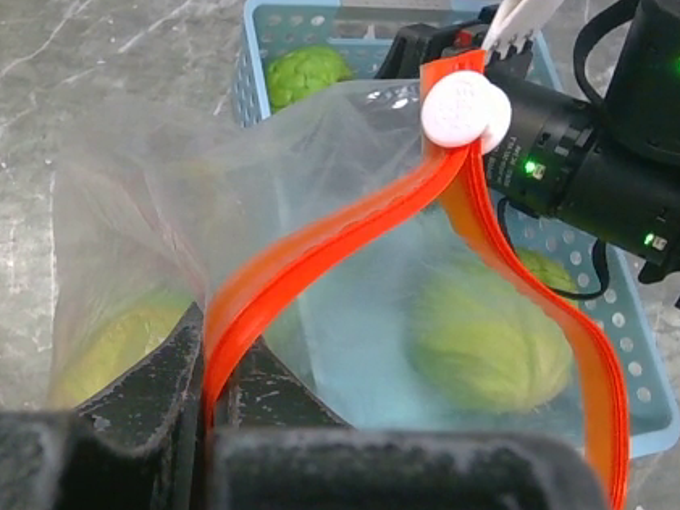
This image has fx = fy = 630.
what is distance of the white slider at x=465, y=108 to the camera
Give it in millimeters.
about 132 millimeters
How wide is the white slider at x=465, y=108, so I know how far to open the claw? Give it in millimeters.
about 18 millimeters
